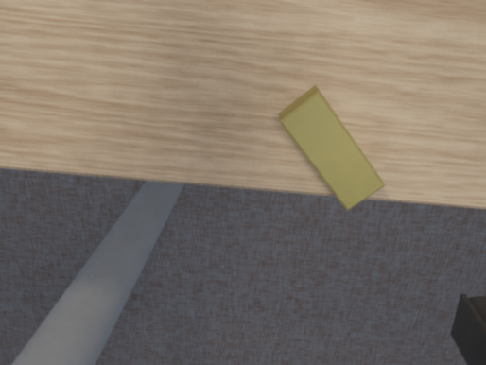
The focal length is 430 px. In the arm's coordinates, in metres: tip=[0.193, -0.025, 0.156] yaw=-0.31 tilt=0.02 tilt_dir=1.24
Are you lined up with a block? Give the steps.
Block: pixel (330, 148)
Going straight down, the gripper lands at: (241, 142)
Offset right in the picture: about 0.039 m
Offset up in the picture: about 0.002 m
Picture right, in the arm's axes = (cos(yaw), sin(yaw)) = (cos(-0.31), sin(-0.31)) = (0.952, -0.305)
Picture up, in the arm's axes = (-sin(yaw), cos(yaw)) = (0.305, 0.952)
Move = offset right * picture right + offset up * picture up = 0.039 * (0.952, -0.305) + 0.002 * (0.305, 0.952) = (0.038, -0.010) m
Goal = tip + move = (0.193, -0.025) + (0.038, -0.010) = (0.231, -0.035) m
Length of the move = sqrt(0.038^2 + (-0.010)^2) = 0.039 m
Lined up (within 0.02 m)? 0.039 >= 0.02, so no
